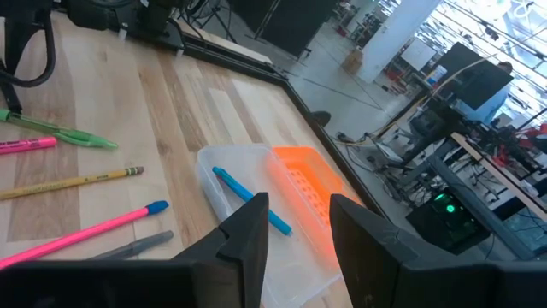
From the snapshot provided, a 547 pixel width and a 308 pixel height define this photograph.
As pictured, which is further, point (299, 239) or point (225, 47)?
point (225, 47)

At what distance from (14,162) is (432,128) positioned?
141.62 inches

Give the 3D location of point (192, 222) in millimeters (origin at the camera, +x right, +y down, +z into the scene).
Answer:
(-91, 75, 312)

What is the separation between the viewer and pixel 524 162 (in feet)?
9.13

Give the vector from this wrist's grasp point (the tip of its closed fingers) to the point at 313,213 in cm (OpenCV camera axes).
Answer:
(4.6, 6.4, 29.3)

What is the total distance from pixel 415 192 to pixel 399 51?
284.6cm

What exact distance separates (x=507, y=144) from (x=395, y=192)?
1.21m

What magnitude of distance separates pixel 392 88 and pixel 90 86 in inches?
202.44

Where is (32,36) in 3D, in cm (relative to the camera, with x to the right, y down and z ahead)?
(-32.9, -16.3, 37.5)

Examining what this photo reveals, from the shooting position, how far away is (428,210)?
2.63 meters

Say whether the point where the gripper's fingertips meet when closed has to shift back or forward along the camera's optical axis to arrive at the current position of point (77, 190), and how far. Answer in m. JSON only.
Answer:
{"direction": "forward", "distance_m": 0.155}

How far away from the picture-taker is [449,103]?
2.84 meters

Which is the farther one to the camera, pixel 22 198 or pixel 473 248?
pixel 473 248

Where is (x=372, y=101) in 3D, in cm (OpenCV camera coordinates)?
(183.4, -101.8, 518.3)

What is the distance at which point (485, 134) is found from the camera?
111.20 inches

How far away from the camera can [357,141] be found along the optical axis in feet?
11.32

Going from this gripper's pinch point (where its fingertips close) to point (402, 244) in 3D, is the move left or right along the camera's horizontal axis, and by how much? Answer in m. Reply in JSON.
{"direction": "right", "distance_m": 0.020}

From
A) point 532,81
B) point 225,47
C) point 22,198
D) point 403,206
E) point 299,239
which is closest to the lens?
point 22,198

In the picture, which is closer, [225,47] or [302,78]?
[225,47]

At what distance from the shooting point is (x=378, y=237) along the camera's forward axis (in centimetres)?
7.0

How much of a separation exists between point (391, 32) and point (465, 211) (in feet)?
11.75

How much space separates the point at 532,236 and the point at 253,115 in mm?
3335

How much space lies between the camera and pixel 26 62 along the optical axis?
0.34m

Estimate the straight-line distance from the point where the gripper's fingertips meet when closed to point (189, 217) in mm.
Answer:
237

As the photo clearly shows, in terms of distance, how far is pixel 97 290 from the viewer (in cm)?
3.6

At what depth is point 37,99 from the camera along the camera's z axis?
0.31 m

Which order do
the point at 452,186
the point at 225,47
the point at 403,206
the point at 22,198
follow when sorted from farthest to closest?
the point at 403,206 > the point at 452,186 > the point at 225,47 > the point at 22,198
